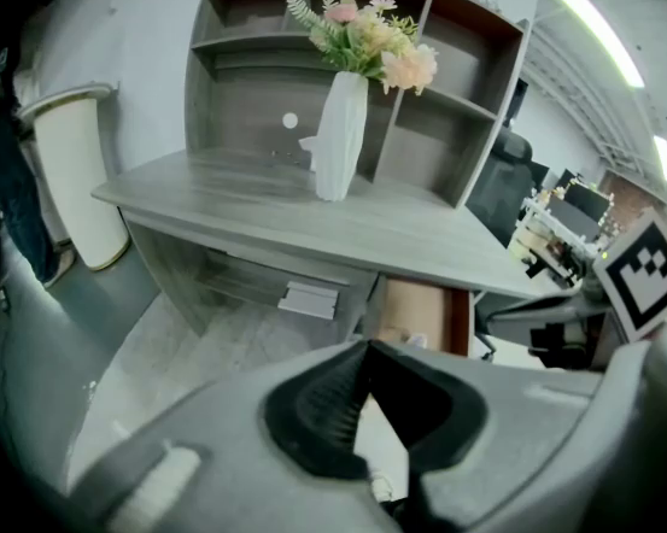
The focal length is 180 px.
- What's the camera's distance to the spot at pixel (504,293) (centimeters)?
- roughly 20.3 centimeters
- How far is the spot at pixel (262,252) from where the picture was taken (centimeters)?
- roughly 29.1 centimeters
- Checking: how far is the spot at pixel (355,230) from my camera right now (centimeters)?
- roughly 25.4 centimeters
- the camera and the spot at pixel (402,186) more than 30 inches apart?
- no
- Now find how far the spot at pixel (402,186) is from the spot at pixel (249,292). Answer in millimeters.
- roughly 645 millimeters
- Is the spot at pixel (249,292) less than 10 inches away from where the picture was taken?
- no
